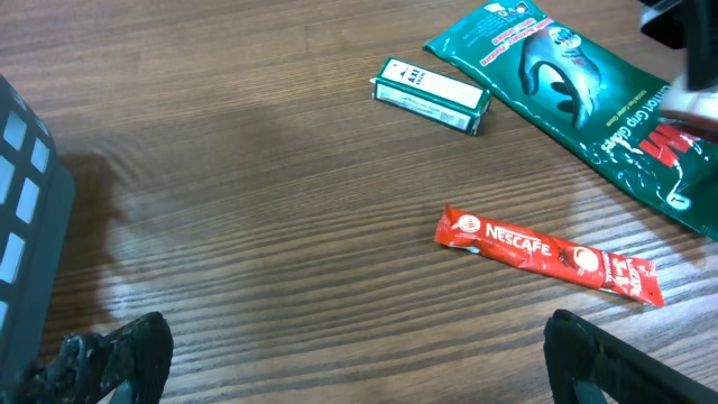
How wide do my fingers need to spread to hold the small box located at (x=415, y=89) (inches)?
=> 1.4
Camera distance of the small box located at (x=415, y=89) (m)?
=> 0.301
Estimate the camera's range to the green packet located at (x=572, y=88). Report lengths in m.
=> 0.322
